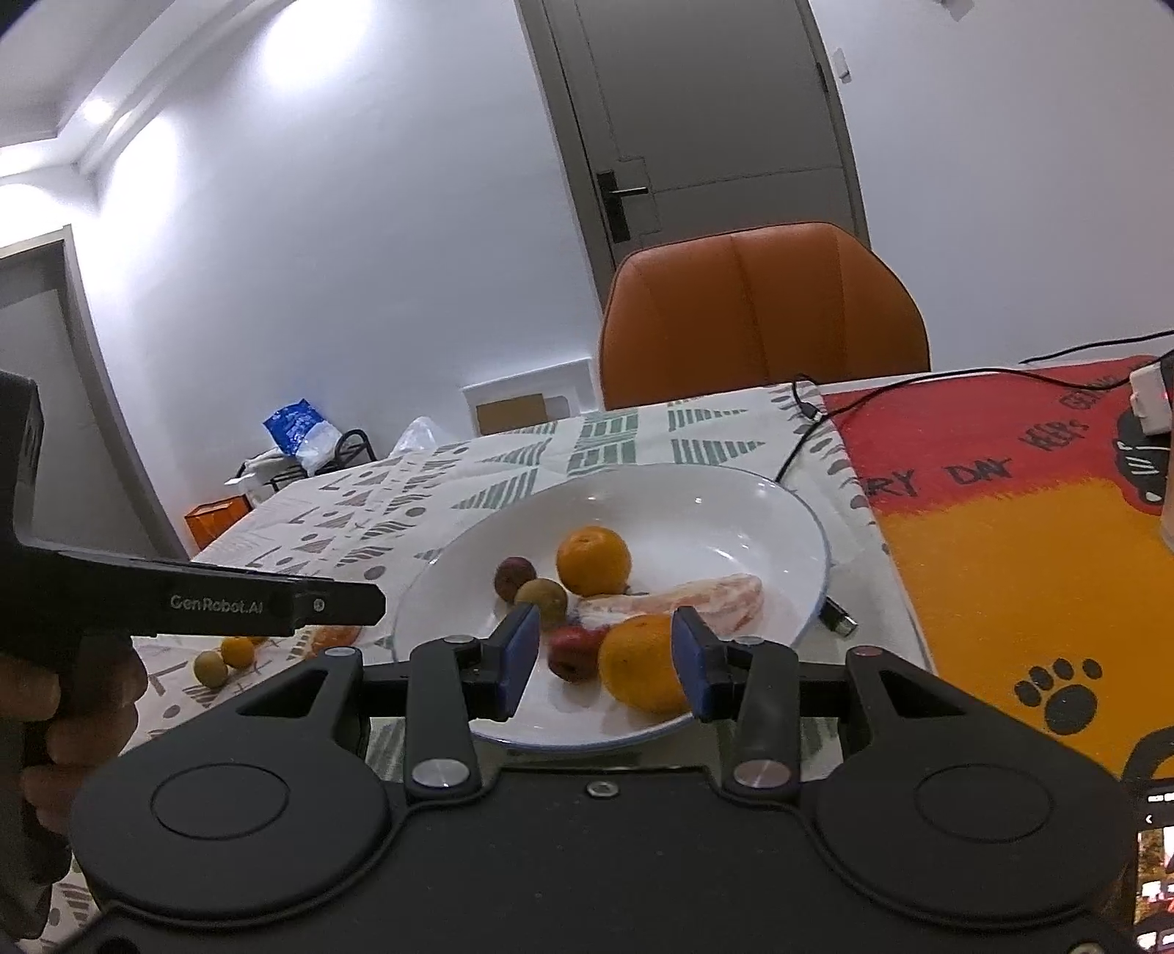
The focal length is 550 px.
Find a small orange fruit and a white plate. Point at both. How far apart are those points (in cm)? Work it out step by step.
Small orange fruit: pixel (593, 558), depth: about 27.0 cm
White plate: pixel (690, 521), depth: about 30.4 cm
Difference across the image: about 5.6 cm
Depth difference = 30.4 - 27.0 = 3.4 cm
Total distance = sqrt(difference across the image^2 + depth difference^2) = sqrt(5.6^2 + 3.4^2) = 6.6 cm
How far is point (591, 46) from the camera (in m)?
1.30
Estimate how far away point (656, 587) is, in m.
0.28
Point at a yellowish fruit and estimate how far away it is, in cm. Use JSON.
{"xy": [238, 650], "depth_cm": 29.6}
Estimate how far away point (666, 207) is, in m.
1.51
